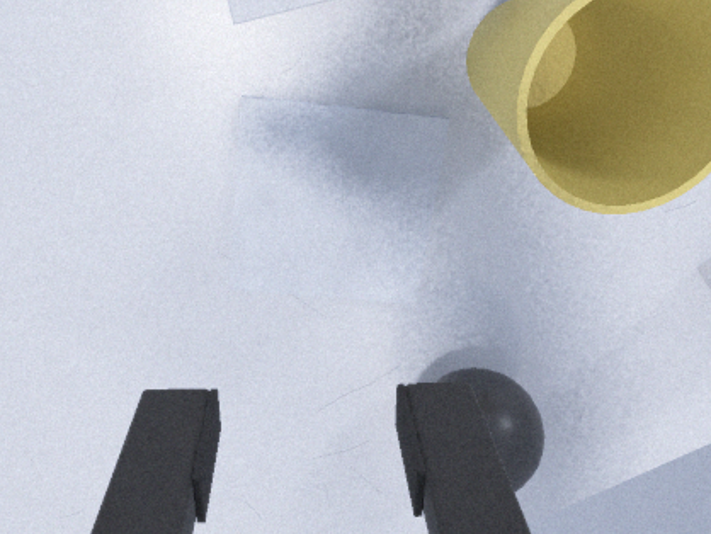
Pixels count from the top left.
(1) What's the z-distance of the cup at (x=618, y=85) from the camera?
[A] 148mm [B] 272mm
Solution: B
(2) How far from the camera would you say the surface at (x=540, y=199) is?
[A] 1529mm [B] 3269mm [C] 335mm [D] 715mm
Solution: C
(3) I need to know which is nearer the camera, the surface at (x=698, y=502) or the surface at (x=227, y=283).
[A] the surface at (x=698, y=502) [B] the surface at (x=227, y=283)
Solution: B
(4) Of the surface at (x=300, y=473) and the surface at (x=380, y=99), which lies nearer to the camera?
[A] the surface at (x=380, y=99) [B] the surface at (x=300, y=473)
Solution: A
